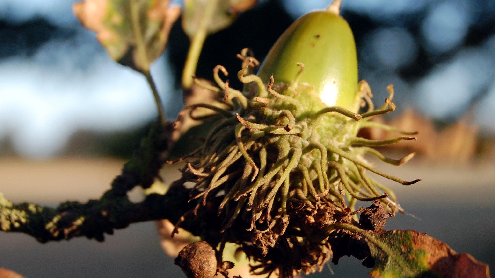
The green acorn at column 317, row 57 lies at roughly 4.1 inches from the camera.
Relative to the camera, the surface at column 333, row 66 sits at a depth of 4.1 inches.
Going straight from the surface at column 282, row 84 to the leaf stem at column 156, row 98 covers 1.3 inches.
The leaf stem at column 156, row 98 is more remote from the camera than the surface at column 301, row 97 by 0.9 inches.
